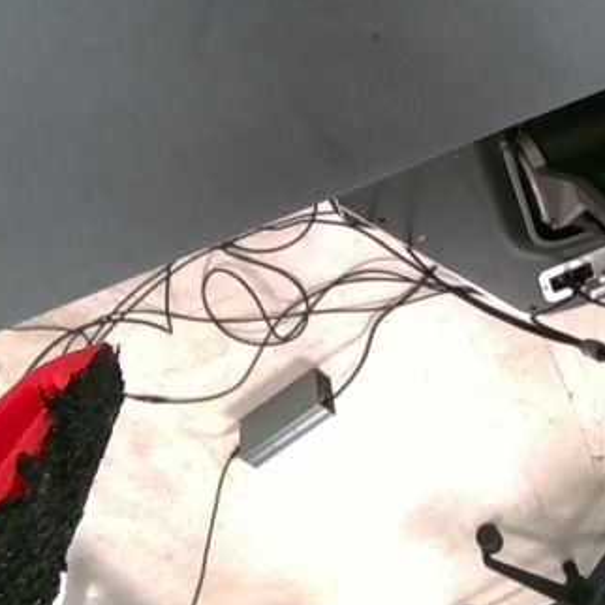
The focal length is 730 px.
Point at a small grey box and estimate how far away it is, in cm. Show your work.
Location: (282, 418)
Edge pixels: (271, 398), (299, 438)
Size in the image = √((299 - 271)² + (438 - 398)²) = 49 px
Actual size ≈ 9.8 cm
Depth = focal length × actual size / size in the image = 730 × 9.8 / 49 = 146.0 cm
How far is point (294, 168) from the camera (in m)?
0.21
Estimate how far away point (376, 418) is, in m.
1.56
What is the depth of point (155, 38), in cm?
18.3
